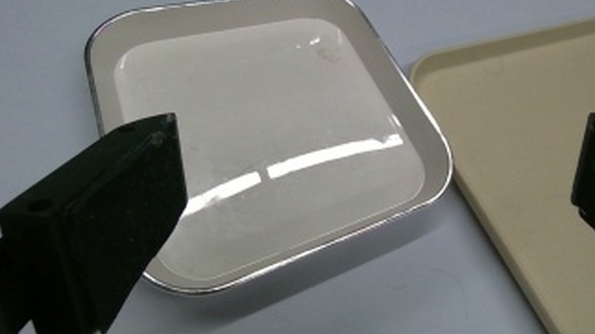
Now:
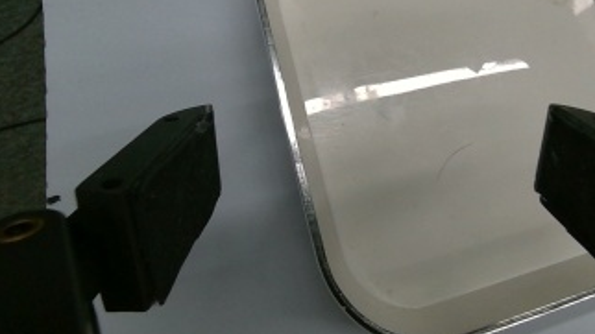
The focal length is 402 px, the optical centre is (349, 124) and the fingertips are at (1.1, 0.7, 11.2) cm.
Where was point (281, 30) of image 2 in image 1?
[114, 97]
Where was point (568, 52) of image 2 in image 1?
[340, 93]
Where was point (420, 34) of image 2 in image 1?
[226, 90]
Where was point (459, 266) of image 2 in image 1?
[249, 245]
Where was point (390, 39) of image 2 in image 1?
[203, 95]
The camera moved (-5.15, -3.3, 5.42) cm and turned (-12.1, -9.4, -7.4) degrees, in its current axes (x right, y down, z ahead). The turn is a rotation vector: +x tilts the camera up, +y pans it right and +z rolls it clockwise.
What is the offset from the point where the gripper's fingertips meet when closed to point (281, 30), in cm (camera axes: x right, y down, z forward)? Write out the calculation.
In image 1: (114, 97)
Lens distortion: small
Corrected for the turn = (114, 97) rotated by (12.1, 9.4, 7.4) degrees = (198, -11)
Disparity in x = 198 - 281 = -83 px
Pixels from centre = 198 - 349 = -151 px
Depth = (focal length * move right - pixels from centre * move ahead) / disparity = (402 * (-5.15) - (-151) * 5.42) / (-83) = (-2070.3 - (-818.42)) / (-83) = -1251.88 / (-83) = 15.1 cm
Right of the camera = (x - centre x) * depth / focal length = (281 - 349) * 15.1 / 402 = -2.6 cm
Down from the camera = (y - centre y) * depth / focal length = (30 - 124) * 15.1 / 402 = -3.5 cm
From the fingertips = (right, down, depth) - fingertips = (-2.6, -3.5, 15.1) - (1.1, 0.7, 11.2) = (-3.7, -4.2, 3.9) cm
Between the fingers? no
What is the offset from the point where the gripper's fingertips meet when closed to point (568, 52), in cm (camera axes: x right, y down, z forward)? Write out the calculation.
In image 1: (340, 93)
Lens distortion: small
Corrected for the turn = (340, 93) rotated by (12.1, 9.4, 7.4) degrees = (417, 8)
Disparity in x = 417 - 568 = -151 px
Pixels from centre = 417 - 349 = 68 px
Depth = (focal length * move right - pixels from centre * move ahead) / disparity = (402 * (-5.15) - 68 * 5.42) / (-151) = (-2070.3 - 368.56) / (-151) = -2438.86 / (-151) = 16.2 cm
Right of the camera = (x - centre x) * depth / focal length = (568 - 349) * 16.2 / 402 = 8.8 cm
Down from the camera = (y - centre y) * depth / focal length = (52 - 124) * 16.2 / 402 = -2.9 cm
From the fingertips = (right, down, depth) - fingertips = (8.8, -2.9, 16.2) - (1.1, 0.7, 11.2) = (7.7, -3.6, 5.0) cm
Between the fingers? no
